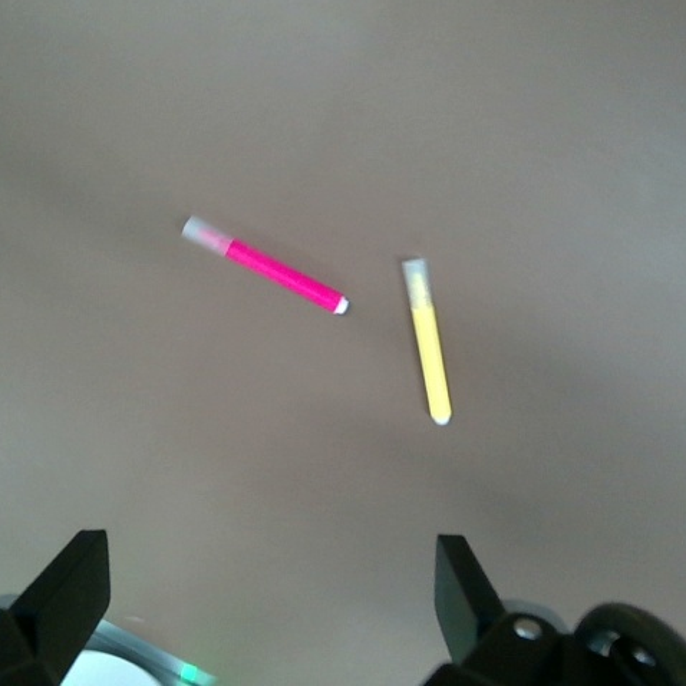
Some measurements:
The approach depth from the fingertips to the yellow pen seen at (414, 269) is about 24.5 cm.
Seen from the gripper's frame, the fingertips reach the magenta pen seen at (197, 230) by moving 7.3 cm left, 11.4 cm up and 26.5 cm forward.
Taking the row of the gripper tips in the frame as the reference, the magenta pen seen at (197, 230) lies above it.
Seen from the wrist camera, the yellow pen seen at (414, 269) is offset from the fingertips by 8.5 cm right.
